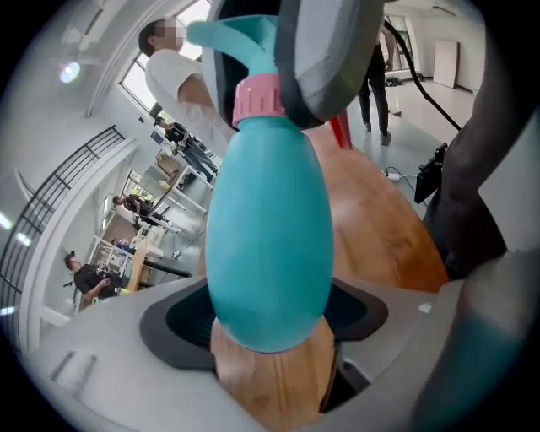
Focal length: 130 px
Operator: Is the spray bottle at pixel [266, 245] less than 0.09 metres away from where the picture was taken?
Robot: Yes.
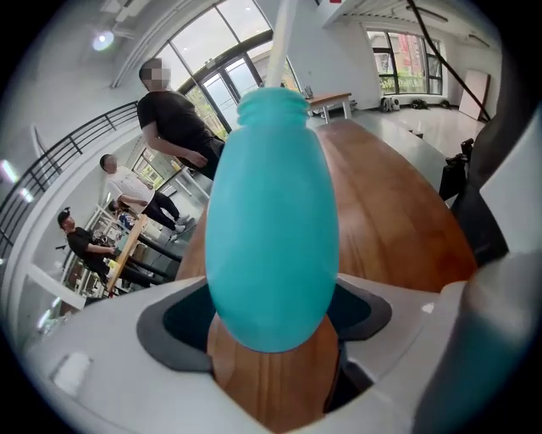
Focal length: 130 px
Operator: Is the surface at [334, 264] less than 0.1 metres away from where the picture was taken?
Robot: Yes.
